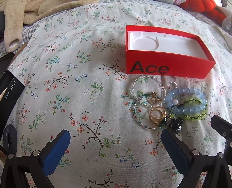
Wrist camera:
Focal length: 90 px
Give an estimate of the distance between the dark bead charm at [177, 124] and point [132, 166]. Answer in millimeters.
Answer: 88 mm
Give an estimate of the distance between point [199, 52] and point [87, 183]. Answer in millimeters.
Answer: 315 mm
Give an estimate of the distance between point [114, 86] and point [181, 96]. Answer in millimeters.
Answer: 124 mm
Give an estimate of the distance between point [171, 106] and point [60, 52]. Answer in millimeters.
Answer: 284 mm
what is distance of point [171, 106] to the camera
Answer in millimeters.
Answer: 162 mm
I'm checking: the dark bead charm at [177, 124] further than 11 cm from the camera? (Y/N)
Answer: Y
